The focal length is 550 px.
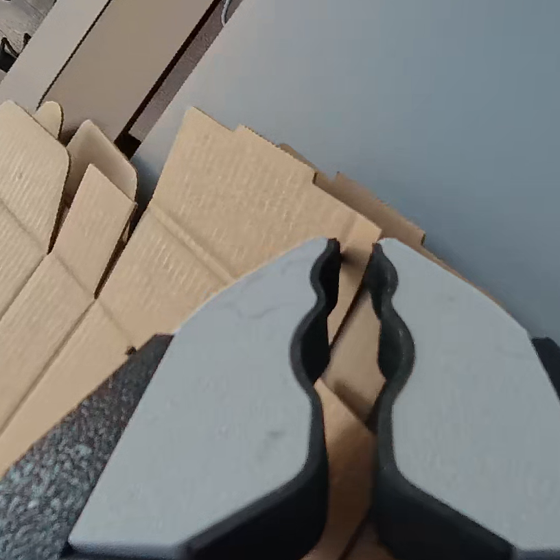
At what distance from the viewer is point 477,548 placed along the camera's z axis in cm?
6.1

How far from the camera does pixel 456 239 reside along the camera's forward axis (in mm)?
155

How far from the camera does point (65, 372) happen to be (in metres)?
0.217

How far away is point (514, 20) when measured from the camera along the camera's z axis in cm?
16.7

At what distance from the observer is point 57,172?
25.7cm

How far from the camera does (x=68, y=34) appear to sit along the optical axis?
1.171 feet

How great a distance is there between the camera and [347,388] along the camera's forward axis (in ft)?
0.468

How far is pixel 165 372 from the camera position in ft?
0.293

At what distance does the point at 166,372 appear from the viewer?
89mm
